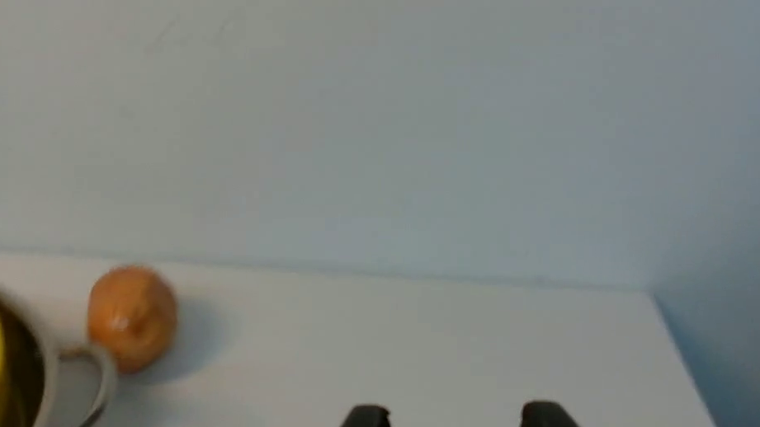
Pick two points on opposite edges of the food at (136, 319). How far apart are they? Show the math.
Physical size ≈ 7.4 cm
Edge pixels: (99, 279), (165, 351)
Size in the image = √((165 − 99)² + (351 − 279)²) = 98 px
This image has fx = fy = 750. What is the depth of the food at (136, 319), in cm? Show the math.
Distance from the camera = focal length × physical size ÷ size in the image = 750 × 7.4 ÷ 98 = 56.6 cm
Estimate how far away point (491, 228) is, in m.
0.68
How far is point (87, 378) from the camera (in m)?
0.54
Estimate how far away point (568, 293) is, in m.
0.71
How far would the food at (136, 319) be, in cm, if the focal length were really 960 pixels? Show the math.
Distance from the camera = focal length × physical size ÷ size in the image = 960 × 7.4 ÷ 98 = 72.5 cm
